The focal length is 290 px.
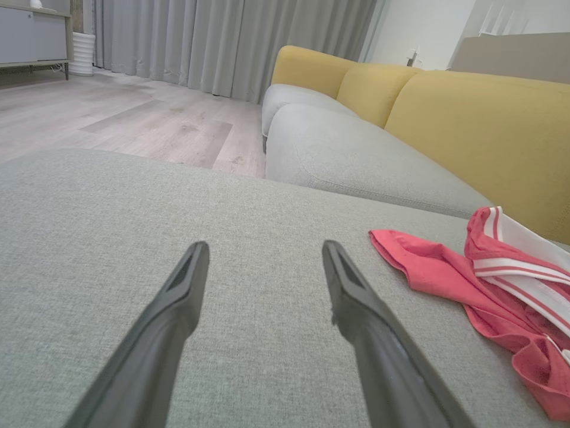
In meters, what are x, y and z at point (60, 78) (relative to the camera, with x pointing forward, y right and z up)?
(2.357, -1.934, 1.181)

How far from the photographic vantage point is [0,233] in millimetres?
206

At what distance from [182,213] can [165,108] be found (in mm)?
2286

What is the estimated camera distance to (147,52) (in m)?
3.232

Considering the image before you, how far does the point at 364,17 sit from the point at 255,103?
4.943 feet

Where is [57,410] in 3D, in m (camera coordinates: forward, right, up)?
(0.122, -0.109, -0.094)

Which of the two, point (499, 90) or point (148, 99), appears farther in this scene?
point (148, 99)

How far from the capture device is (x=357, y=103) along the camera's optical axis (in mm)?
2140

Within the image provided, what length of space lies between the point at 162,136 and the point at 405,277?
1.676 metres

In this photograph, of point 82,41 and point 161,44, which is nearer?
point 82,41

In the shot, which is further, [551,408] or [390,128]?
[390,128]

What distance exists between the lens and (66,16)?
2141 millimetres

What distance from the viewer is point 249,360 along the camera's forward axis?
170 millimetres

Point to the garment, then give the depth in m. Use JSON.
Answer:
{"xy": [525, 286], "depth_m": 0.257}

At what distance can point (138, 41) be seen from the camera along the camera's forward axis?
10.394 feet

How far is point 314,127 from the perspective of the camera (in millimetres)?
1000

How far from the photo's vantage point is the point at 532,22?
4.817 feet

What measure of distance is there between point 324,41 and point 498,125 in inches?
117.26
